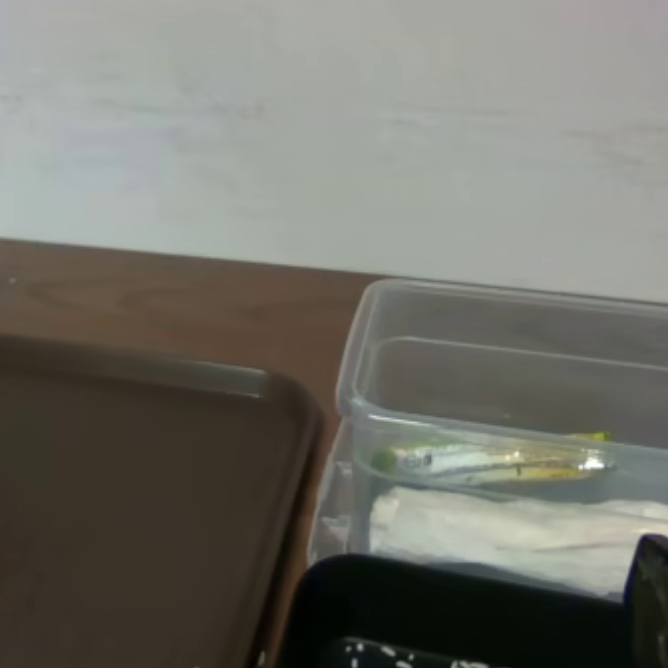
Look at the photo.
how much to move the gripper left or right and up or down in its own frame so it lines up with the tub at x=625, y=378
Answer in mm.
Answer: 172 right, then 83 down
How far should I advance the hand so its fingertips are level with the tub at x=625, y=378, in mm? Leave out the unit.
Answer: 237
